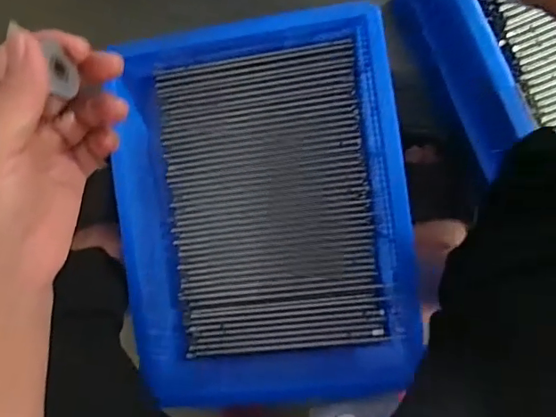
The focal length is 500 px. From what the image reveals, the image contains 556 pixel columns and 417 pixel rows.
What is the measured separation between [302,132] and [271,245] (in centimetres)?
15.0

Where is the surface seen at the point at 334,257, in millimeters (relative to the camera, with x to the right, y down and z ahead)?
(69, 62, 650)

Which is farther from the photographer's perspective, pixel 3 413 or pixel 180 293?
pixel 180 293

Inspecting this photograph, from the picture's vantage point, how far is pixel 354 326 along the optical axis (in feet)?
2.099

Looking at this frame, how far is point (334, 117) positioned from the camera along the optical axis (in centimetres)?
63.5

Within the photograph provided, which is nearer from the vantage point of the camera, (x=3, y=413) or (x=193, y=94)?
(x=3, y=413)

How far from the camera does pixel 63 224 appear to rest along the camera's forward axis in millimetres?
262

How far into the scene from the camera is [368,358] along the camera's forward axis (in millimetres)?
623

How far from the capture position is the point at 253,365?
0.651 m

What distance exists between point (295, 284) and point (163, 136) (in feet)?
0.831

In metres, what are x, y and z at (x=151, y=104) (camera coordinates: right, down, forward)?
(-0.159, -0.130, 0.614)

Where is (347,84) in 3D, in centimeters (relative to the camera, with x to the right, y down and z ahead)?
(8.4, -15.1, 62.1)

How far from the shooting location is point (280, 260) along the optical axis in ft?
2.153

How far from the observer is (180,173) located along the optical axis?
64.5 cm

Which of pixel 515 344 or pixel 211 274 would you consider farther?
pixel 211 274

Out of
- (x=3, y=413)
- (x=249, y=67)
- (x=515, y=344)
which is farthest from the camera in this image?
(x=249, y=67)

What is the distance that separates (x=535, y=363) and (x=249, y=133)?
1.271 ft

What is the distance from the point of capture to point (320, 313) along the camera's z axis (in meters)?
0.648

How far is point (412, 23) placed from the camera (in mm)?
674

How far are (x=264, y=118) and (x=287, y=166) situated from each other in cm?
6.8

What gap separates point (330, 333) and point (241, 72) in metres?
0.342

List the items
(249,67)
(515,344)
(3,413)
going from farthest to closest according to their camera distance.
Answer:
(249,67), (515,344), (3,413)

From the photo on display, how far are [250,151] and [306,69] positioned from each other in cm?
12.5
